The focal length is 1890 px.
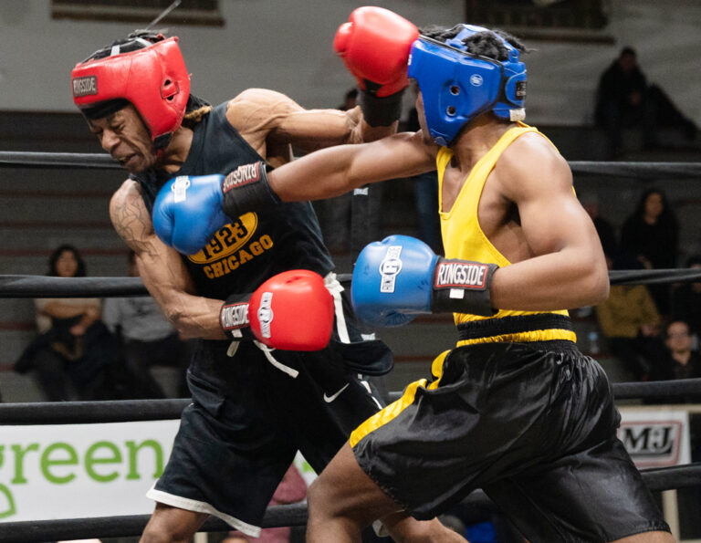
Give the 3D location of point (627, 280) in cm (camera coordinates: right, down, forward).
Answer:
(74, 2, 507)

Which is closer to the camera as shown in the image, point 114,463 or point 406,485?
point 406,485

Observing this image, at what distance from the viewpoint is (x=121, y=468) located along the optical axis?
213 inches

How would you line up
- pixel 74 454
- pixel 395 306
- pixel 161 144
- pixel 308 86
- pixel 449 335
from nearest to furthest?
pixel 395 306 < pixel 161 144 < pixel 74 454 < pixel 449 335 < pixel 308 86

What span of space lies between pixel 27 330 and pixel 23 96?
2.89 m

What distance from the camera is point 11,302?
30.9 feet

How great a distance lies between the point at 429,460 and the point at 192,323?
0.90 meters

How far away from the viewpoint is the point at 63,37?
12125mm

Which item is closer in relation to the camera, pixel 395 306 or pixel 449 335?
pixel 395 306

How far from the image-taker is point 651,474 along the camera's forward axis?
4.97 meters

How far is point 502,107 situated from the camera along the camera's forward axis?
345 centimetres

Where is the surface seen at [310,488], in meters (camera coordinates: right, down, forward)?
(-0.08, 0.42, 3.62)

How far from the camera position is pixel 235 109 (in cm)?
418

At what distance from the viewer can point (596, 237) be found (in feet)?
10.4

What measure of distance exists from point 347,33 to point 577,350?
0.77m

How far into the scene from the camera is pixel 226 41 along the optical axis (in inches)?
508

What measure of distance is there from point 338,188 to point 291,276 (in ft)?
0.70

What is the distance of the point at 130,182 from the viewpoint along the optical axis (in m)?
4.35

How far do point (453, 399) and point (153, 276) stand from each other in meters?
1.03

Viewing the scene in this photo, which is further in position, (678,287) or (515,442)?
(678,287)

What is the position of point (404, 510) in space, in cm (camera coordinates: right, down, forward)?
(10, 46, 362)

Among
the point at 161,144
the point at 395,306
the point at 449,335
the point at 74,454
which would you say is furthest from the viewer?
the point at 449,335

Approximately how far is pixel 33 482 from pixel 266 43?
8.13m
